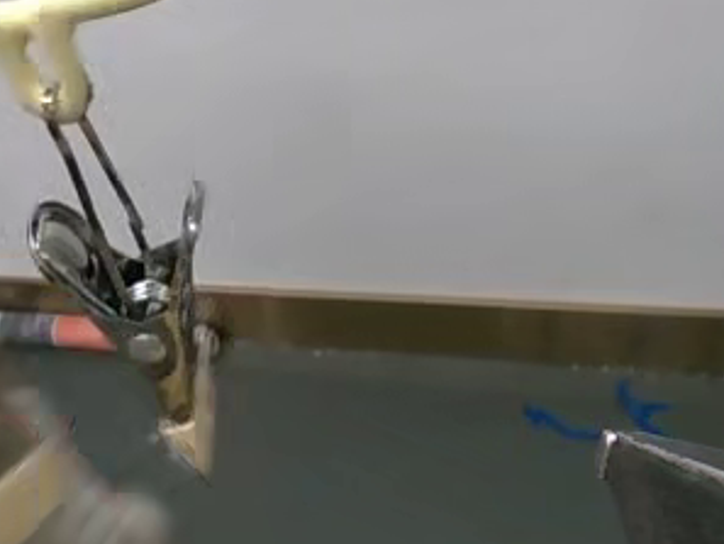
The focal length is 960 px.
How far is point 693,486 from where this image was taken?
0.303 feet

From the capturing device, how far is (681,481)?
0.310 feet

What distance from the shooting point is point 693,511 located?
9.2cm

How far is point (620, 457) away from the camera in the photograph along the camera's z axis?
0.108 meters
